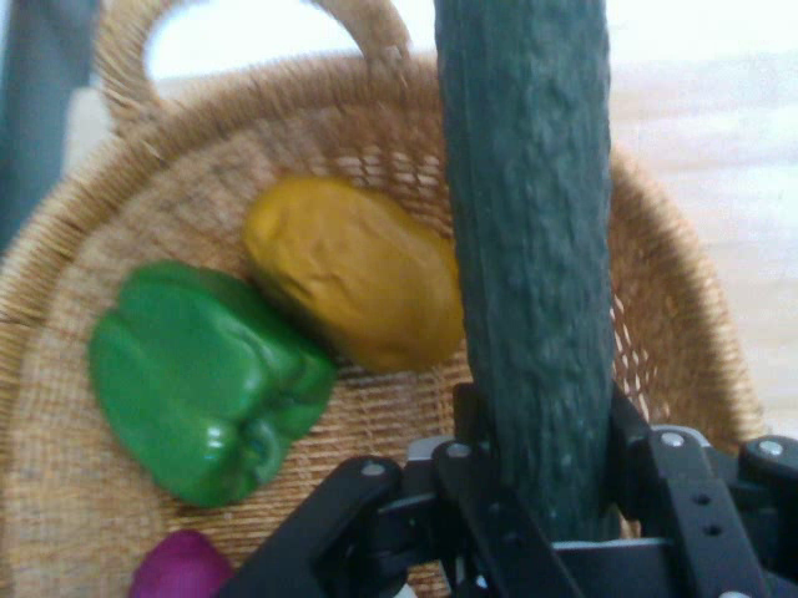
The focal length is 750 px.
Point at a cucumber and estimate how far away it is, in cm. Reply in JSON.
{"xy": [531, 248], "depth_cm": 13.7}
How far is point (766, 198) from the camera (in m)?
0.294
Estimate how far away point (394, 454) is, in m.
0.295
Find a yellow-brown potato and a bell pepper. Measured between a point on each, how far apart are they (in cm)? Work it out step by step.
Yellow-brown potato: pixel (348, 273), depth: about 25.6 cm
Bell pepper: pixel (198, 374), depth: about 24.9 cm
Offset in the image plane: about 5.9 cm
Depth offset = 25.6 - 24.9 = 0.7 cm
Distance = sqrt(offset in the image plane^2 + depth offset^2) = sqrt(5.9^2 + 0.7^2) = 5.9 cm
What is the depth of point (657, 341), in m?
0.251
